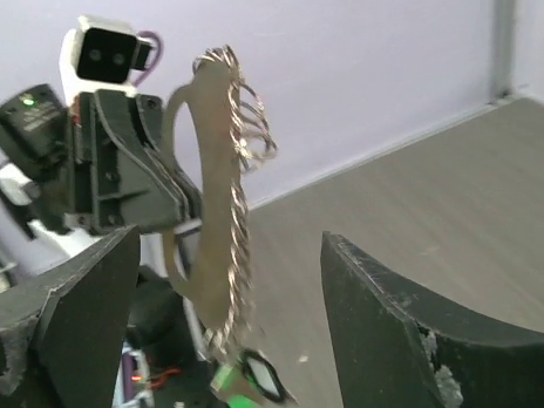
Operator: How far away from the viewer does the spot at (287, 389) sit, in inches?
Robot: Approximately 21.5 inches
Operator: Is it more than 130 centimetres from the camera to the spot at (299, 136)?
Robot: Nope
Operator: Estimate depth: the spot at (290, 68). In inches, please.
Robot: Approximately 30.9 inches
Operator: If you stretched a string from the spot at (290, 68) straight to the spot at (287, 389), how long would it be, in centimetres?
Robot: Approximately 50.8 centimetres
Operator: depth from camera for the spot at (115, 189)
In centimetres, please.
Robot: Approximately 30.0 centimetres
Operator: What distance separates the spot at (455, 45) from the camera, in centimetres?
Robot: Approximately 87.1 centimetres
